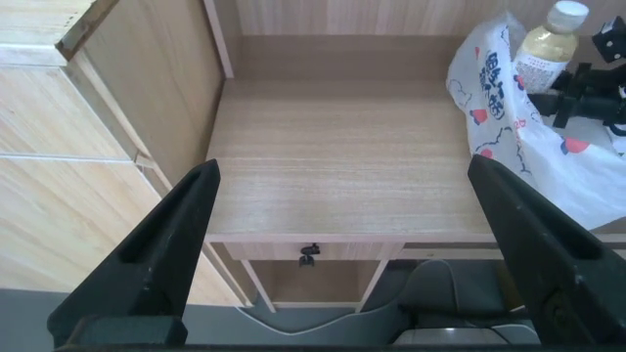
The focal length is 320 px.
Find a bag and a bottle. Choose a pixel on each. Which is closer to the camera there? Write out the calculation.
Bag: at (572, 167), depth ~ 30.6 cm
Bottle: at (546, 50), depth ~ 37.3 cm
Comparison: 30.6 < 37.3
Answer: bag
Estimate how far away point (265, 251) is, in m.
0.46
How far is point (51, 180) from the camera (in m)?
0.37
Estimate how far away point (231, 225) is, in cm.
39.0
